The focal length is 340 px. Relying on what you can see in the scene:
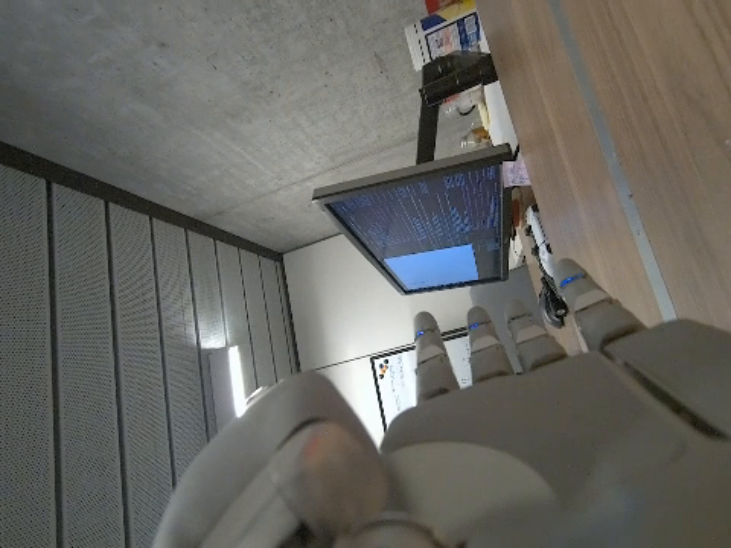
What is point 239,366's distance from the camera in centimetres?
181.0

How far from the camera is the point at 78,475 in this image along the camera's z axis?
1213mm

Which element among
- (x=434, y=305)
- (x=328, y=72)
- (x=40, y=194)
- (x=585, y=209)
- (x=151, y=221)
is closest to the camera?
(x=585, y=209)

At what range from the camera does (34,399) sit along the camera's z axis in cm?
119.0

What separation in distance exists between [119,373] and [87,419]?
0.183m

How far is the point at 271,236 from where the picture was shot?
240.6cm

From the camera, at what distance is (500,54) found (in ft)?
1.628

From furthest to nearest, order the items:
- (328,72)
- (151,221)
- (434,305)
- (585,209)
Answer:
(434,305)
(151,221)
(328,72)
(585,209)

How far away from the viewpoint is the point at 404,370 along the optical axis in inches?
79.77

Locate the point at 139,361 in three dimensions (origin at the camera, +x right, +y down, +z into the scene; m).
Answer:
(-0.934, 0.342, 1.520)

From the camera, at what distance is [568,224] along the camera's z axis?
371 mm

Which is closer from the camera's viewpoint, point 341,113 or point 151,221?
point 341,113

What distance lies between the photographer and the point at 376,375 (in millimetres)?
2147

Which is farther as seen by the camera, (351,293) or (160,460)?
(351,293)

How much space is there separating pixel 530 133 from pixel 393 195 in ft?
0.882

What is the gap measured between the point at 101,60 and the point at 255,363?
1458mm

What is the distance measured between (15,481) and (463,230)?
1443mm

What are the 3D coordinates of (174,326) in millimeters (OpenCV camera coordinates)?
(-897, 235, 1717)

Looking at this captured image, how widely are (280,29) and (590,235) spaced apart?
1130 millimetres

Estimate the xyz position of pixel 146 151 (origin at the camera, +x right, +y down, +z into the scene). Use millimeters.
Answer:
(-868, -450, 1499)

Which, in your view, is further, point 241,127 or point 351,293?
point 351,293

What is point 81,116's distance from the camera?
4.287ft

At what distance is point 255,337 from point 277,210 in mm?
730
